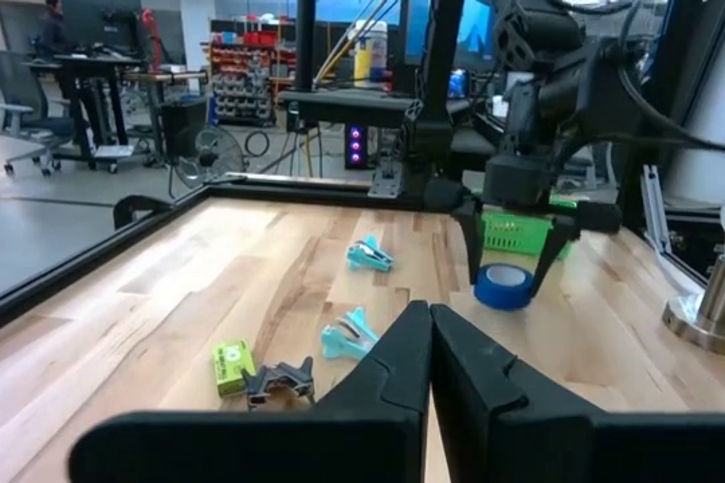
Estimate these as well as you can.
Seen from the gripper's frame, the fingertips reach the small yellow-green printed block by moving 13.8 centimetres left, 14.6 centimetres down and 20.1 centimetres forward.
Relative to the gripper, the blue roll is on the right.
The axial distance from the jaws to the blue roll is 31.6 centimetres.
